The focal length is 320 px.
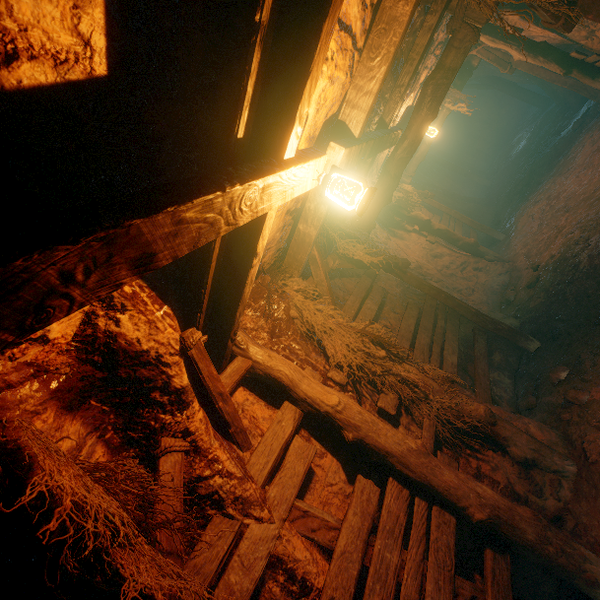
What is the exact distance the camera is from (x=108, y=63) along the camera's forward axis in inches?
47.7

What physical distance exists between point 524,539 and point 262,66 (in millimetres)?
4338

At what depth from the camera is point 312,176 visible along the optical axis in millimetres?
2441

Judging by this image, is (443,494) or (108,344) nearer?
(108,344)

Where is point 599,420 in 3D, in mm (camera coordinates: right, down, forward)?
(3582, 1434, 3877)

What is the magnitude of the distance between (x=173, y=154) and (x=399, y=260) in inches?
200

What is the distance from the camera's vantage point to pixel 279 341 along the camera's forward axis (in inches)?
161

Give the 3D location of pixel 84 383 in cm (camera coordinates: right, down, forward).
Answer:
(-137, 53, 199)

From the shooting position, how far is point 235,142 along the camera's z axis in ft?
5.58

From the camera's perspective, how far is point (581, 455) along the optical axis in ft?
12.6

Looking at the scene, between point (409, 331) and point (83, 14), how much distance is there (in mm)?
5160

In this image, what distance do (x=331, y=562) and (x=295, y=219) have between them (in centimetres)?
370

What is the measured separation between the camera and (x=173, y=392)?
2467 millimetres

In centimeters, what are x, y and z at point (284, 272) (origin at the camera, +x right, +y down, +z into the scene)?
(-22, -38, 431)

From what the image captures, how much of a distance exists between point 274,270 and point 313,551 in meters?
3.09

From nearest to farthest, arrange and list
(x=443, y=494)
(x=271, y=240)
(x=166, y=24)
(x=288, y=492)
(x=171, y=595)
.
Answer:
1. (x=166, y=24)
2. (x=171, y=595)
3. (x=288, y=492)
4. (x=443, y=494)
5. (x=271, y=240)

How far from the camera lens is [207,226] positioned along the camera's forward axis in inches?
57.1

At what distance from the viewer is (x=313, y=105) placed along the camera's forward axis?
264 cm

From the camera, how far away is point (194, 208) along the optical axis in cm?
129

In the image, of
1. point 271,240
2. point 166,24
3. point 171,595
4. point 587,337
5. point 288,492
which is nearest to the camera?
point 166,24

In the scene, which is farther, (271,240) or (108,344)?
(271,240)

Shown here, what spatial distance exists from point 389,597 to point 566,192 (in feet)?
31.9

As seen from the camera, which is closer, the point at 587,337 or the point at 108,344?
the point at 108,344
